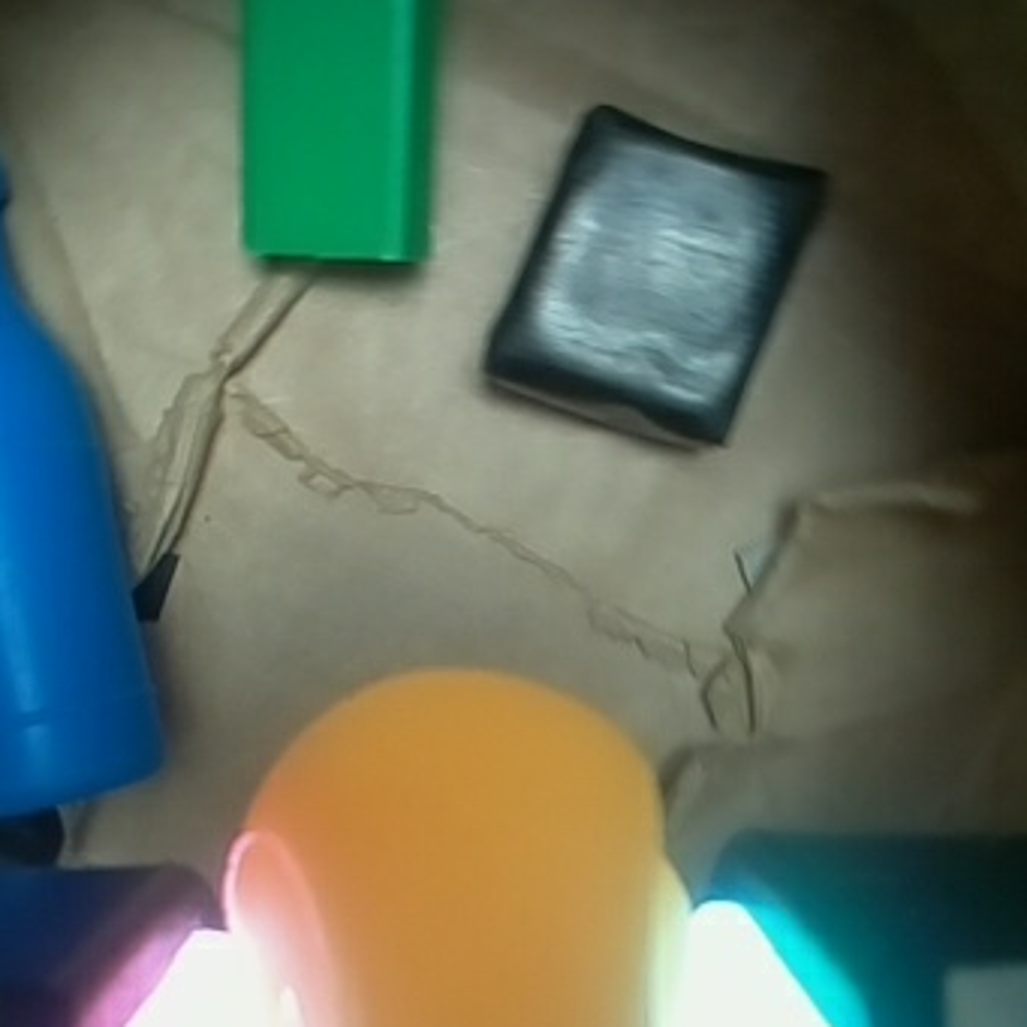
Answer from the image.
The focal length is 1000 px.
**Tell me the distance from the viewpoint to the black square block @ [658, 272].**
Close to 15.4 centimeters.

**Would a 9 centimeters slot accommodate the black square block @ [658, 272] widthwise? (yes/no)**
Yes

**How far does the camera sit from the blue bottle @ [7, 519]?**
15.1 centimeters or so.

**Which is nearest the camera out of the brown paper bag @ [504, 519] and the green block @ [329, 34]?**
Closer: the green block

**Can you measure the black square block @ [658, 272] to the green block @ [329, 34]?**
It's about 6.2 centimeters.

